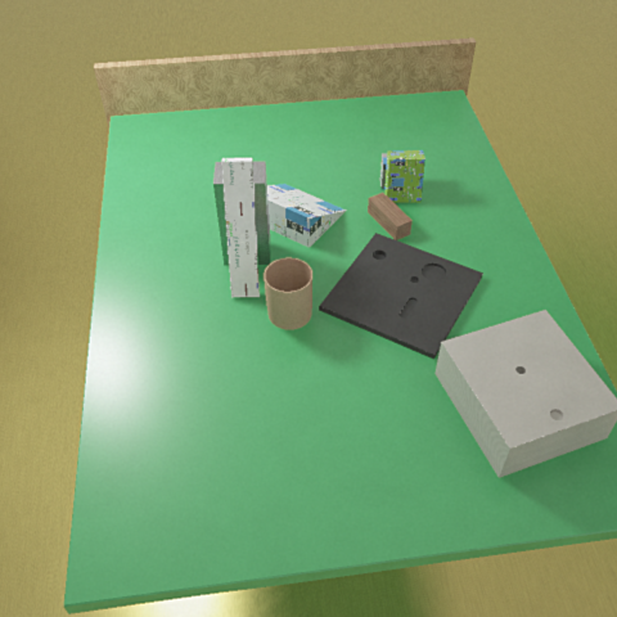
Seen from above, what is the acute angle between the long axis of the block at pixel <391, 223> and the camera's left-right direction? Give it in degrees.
60°
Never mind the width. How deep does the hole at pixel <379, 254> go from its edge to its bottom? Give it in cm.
1 cm
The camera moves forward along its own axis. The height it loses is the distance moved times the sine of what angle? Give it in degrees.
48°
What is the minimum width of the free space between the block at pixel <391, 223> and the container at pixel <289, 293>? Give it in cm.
23 cm
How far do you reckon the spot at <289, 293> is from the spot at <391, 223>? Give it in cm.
30 cm
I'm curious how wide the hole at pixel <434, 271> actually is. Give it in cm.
4 cm
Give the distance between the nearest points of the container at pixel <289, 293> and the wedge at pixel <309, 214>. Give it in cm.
13 cm
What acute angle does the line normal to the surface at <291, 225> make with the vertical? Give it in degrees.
90°
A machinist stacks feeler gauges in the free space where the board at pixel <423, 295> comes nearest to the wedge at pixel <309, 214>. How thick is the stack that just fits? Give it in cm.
9 cm
